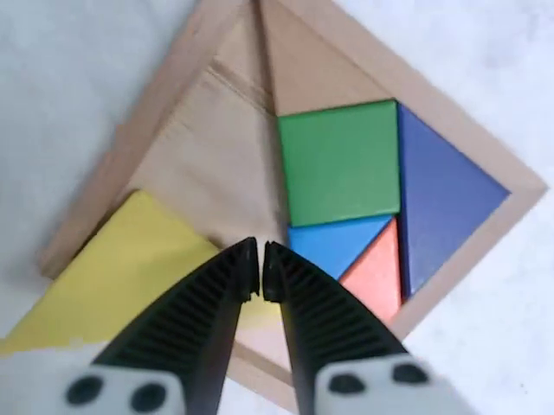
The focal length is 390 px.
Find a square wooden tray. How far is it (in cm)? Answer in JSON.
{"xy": [156, 130], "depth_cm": 12.2}
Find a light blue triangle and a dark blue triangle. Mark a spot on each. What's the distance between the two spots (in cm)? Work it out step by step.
Light blue triangle: at (332, 242), depth: about 13.0 cm
Dark blue triangle: at (442, 194), depth: about 12.7 cm
Difference across the image: about 3.8 cm
Depth difference = 13.0 - 12.7 = 0.3 cm
Straight-line distance = sqrt(difference across the image^2 + depth difference^2) = sqrt(3.8^2 + 0.3^2) = 3.8 cm
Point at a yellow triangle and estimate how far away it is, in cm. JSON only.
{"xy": [121, 276], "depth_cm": 12.9}
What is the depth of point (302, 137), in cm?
12.0
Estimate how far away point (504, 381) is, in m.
0.14
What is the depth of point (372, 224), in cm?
12.8
